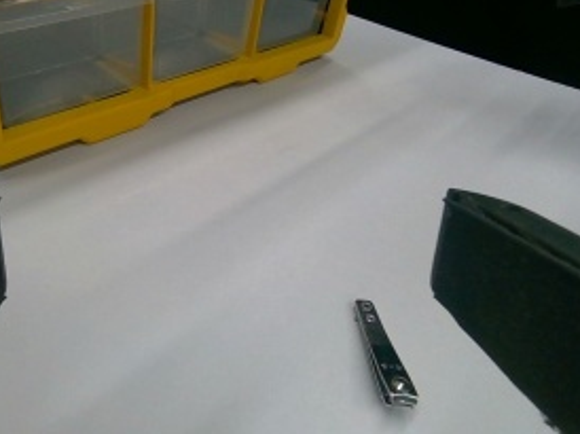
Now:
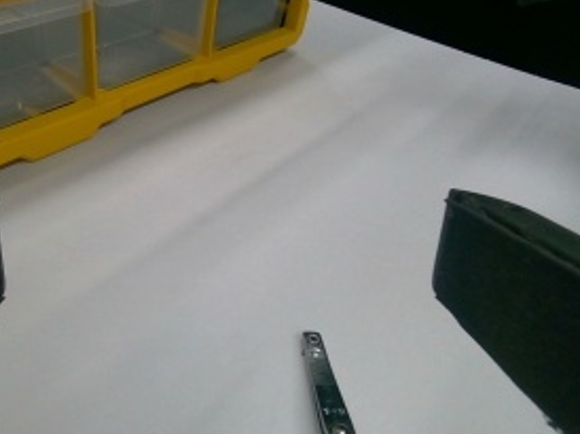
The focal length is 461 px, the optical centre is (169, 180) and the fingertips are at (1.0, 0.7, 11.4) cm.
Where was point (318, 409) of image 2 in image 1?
[376, 366]
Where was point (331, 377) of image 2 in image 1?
[386, 339]
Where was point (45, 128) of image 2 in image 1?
[104, 112]
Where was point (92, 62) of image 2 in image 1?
[148, 54]
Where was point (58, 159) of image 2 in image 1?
[112, 144]
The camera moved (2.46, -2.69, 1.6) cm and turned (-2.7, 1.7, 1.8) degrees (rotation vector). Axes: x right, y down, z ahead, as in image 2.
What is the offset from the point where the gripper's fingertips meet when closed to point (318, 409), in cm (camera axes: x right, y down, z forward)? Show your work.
Same point in image 1: (376, 366)
Lens distortion: small
Without the rotation = (376, 366) rotated by (2.7, -1.7, -1.8) degrees = (362, 333)
Disparity in y = 333 − 409 = -76 px
Pixels from centre = 333 − 180 = 153 px
Depth = (focal length × move down − pixels from centre × move ahead) / disparity = (461 × (-2.69) − 153 × 1.6) / (-76) = (-1240.09 − 244.8) / (-76) = -1484.89 / (-76) = 19.5 cm
Right of the camera = (x − centre x) × depth / focal length = (318 − 169) × 19.5 / 461 = 6.3 cm
Down from the camera = (y − centre y) × depth / focal length = (409 − 180) × 19.5 / 461 = 9.7 cm
From the fingertips = (right, down, depth) − fingertips = (6.3, 9.7, 19.5) − (1.0, 0.7, 11.4) = (5.3, 9.0, 8.1) cm
Is that point where the fingertips would close? no
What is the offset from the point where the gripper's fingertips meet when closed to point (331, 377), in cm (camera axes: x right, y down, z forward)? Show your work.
Same point in image 1: (386, 339)
Lens distortion: small
Without the rotation = (386, 339) rotated by (2.7, -1.7, -1.8) degrees = (371, 307)
Disparity in y = 307 − 377 = -70 px
Pixels from centre = 307 − 180 = 127 px
Depth = (focal length × move down − pixels from centre × move ahead) / disparity = (461 × (-2.69) − 127 × 1.6) / (-70) = (-1240.09 − 203.2) / (-70) = -1443.29 / (-70) = 20.6 cm
Right of the camera = (x − centre x) × depth / focal length = (331 − 169) × 20.6 / 461 = 7.2 cm
Down from the camera = (y − centre y) × depth / focal length = (377 − 180) × 20.6 / 461 = 8.8 cm
From the fingertips = (right, down, depth) − fingertips = (7.2, 8.8, 20.6) − (1.0, 0.7, 11.4) = (6.2, 8.1, 9.2) cm
Is that point where the fingertips would close? no
